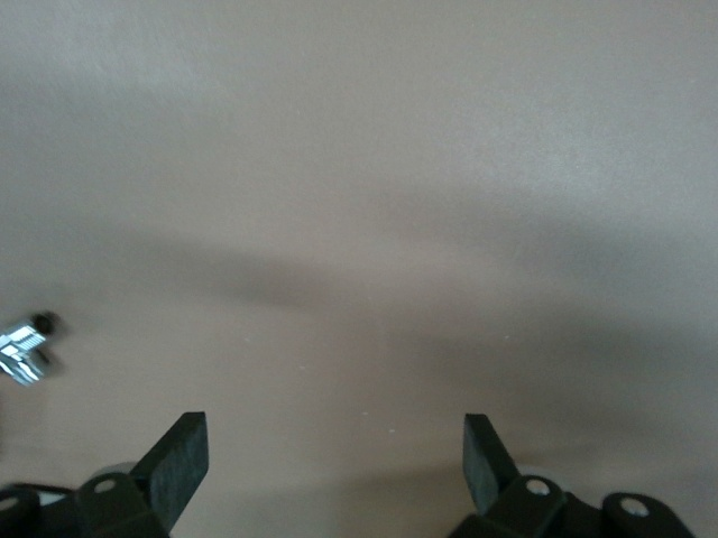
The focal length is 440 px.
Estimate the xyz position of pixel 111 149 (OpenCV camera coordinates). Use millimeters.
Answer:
(-149, -74, 256)

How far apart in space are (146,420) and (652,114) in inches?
15.67

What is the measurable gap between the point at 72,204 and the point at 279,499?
10.21 inches

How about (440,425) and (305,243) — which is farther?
(440,425)

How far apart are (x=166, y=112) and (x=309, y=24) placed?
97mm

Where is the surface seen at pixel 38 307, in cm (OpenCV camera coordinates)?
(-21.2, 2.2, 28.3)

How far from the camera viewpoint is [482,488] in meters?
0.128

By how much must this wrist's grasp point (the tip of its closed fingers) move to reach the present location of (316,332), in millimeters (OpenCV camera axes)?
(-21, -22, 135)

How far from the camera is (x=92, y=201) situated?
0.265 m

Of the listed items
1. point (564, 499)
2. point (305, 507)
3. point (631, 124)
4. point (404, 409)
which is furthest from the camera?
point (305, 507)

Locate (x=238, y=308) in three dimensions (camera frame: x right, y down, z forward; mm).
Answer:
(-83, 23, 291)

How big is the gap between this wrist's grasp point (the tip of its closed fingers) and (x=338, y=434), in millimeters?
172

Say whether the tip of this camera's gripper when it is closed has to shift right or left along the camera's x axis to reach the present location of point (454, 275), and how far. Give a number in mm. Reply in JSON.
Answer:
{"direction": "right", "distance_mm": 73}

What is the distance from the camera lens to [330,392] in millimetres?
315

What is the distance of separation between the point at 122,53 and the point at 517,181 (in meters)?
0.245

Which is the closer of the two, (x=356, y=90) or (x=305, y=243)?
(x=356, y=90)

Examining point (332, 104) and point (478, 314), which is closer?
point (332, 104)

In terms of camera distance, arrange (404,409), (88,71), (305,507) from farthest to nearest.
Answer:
(305,507), (404,409), (88,71)

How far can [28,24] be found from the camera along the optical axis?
0.235 m

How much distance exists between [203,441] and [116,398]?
0.202 m

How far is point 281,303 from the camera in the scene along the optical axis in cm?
29.2

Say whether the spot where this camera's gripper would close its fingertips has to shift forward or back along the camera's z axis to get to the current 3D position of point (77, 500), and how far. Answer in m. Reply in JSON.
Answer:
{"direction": "back", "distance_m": 0.065}

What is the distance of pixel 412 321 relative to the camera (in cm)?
30.2

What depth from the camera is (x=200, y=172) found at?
263mm

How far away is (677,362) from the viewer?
12.84 inches

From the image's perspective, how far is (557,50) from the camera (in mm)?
255
